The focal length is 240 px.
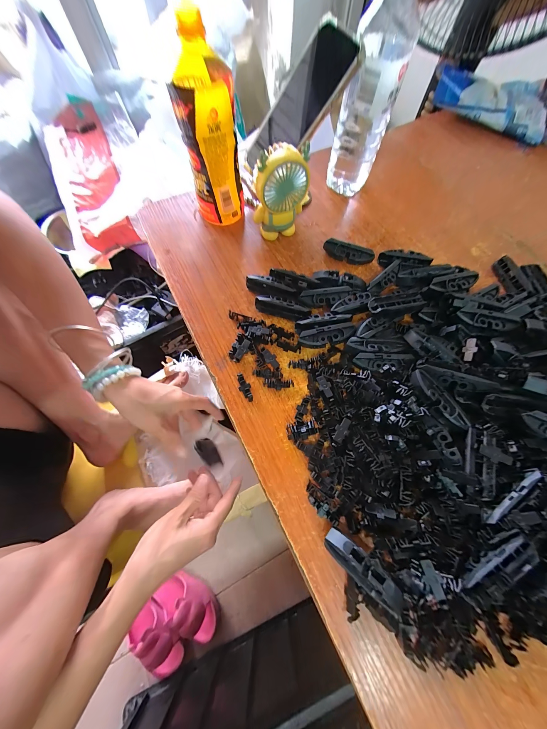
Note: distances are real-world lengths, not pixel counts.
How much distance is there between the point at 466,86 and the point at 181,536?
2.888 feet

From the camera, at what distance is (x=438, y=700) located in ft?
0.63

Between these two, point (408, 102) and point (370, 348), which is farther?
point (408, 102)

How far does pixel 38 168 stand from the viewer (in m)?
0.80

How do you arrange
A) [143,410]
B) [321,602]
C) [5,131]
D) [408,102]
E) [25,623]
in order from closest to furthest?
[25,623]
[321,602]
[143,410]
[408,102]
[5,131]

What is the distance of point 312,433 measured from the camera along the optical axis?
0.873ft

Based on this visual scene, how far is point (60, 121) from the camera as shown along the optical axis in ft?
2.28

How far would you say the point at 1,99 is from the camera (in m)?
0.80

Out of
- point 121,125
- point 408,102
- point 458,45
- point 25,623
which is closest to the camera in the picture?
point 25,623

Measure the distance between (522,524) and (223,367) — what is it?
1.039 ft

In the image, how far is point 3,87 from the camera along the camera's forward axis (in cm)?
80.1

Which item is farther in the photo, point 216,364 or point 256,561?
point 256,561

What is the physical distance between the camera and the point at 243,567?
70.5 cm

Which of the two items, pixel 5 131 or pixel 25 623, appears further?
pixel 5 131

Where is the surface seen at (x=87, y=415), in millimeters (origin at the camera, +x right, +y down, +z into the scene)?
(-284, 78, 368)

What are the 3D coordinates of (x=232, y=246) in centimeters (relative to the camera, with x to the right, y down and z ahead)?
(-6.3, -18.0, 36.8)

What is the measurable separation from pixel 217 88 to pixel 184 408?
347 mm

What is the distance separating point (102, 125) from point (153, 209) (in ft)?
2.01

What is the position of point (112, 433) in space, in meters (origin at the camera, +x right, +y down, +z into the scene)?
(-0.264, 0.114, 0.397)

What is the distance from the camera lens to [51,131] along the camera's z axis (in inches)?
28.18

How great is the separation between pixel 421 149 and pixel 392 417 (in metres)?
0.55

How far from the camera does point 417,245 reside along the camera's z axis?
378 millimetres

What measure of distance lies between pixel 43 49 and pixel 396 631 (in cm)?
135.8
